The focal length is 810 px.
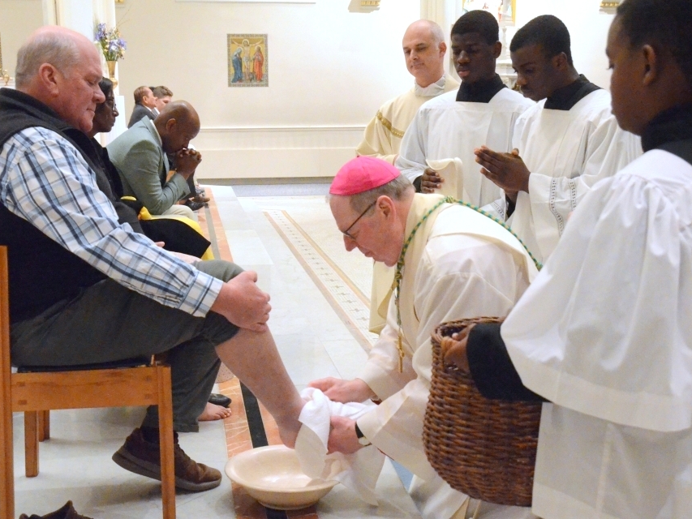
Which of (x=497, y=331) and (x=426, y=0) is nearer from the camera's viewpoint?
(x=497, y=331)

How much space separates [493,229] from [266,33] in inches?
516

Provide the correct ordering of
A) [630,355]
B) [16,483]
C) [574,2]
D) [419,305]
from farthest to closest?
[574,2]
[16,483]
[419,305]
[630,355]

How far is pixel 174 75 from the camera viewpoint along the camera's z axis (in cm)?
1460

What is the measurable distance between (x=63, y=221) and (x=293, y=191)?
41.2 feet

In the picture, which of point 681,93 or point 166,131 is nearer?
point 681,93

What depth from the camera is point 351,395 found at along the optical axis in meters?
2.81

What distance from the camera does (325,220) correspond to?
10528 millimetres

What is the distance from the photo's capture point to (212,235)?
7.96 m

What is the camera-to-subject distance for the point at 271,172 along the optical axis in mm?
15195

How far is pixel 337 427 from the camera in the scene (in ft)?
8.68

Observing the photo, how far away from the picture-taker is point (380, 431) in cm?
250

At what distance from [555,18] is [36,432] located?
272cm

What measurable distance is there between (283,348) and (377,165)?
7.61ft

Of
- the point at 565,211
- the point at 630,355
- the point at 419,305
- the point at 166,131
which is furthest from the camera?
the point at 166,131

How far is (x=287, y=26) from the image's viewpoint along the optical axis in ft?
48.7

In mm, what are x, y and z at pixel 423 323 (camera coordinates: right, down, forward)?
(229, 192, 2422)

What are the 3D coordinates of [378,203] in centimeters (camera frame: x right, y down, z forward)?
(10, -17, 252)

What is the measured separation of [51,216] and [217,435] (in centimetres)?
149

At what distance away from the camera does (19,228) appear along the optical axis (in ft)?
8.02

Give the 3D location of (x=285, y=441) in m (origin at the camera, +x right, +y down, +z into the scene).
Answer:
(-0.20, 0.61, 2.70)

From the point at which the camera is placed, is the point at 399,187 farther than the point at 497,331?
Yes

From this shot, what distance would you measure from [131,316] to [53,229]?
0.37 m
